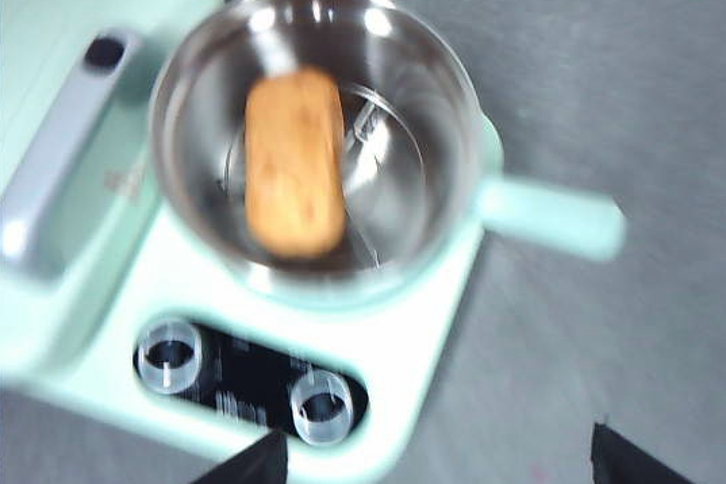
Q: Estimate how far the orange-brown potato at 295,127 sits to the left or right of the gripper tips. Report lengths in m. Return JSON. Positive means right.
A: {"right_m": -0.068}
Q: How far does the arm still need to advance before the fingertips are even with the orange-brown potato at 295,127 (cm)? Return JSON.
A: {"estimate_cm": 19.1}
